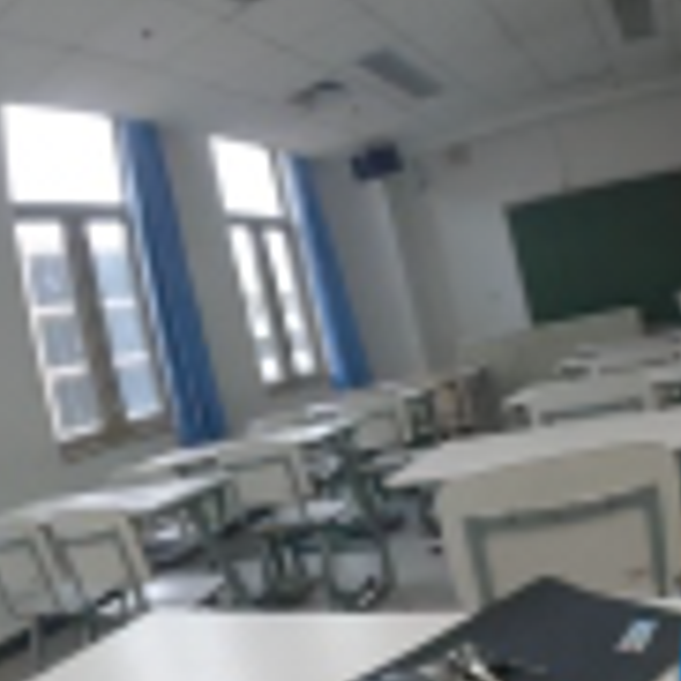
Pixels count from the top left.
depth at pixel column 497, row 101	18.2 feet
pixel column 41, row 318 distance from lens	11.7 feet
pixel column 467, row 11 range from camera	12.2 feet
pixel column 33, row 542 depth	6.7 feet
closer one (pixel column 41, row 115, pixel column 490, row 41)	pixel column 41, row 115
